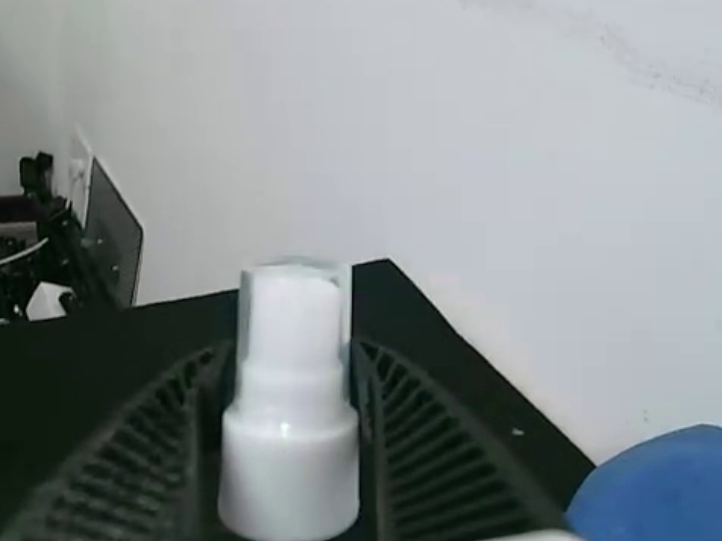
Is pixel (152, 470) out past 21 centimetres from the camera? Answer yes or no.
no
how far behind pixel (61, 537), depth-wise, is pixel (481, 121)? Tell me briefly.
Subtracting the depth of pixel (61, 537) from that of pixel (481, 121) gives 43.8 centimetres.
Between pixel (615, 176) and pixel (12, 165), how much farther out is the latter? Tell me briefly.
The camera's distance to pixel (12, 165) is greater than its distance to pixel (615, 176) by 122.7 centimetres.
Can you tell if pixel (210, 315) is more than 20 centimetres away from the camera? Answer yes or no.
yes
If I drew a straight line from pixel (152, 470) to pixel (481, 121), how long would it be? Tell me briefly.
The vector from pixel (152, 470) to pixel (481, 121) has a length of 46.5 centimetres.
